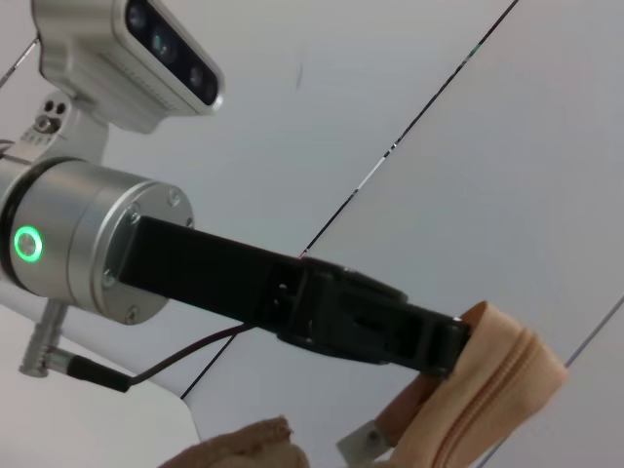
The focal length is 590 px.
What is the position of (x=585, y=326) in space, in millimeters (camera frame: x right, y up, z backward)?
(211, -72, -472)

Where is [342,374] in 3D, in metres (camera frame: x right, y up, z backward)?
(0.025, -0.147, -0.623)

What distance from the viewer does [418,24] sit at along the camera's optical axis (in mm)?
753

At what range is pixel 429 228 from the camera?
660 mm

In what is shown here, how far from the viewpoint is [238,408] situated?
0.713 meters

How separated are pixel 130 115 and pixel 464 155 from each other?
52.4 cm

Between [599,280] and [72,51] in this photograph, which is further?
[599,280]

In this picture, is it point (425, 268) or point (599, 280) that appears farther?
point (425, 268)

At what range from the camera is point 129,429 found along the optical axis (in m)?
0.644

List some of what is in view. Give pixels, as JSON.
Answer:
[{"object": "zipper", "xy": [487, 414]}]

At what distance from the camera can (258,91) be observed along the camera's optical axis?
27.97 inches

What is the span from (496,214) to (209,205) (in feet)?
1.133

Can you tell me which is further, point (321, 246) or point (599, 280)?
point (321, 246)

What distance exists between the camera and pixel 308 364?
2.197 feet

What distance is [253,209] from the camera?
2.492 feet

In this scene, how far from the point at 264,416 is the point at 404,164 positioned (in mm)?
355

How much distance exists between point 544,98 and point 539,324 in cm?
27.6

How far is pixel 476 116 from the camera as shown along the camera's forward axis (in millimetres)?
714
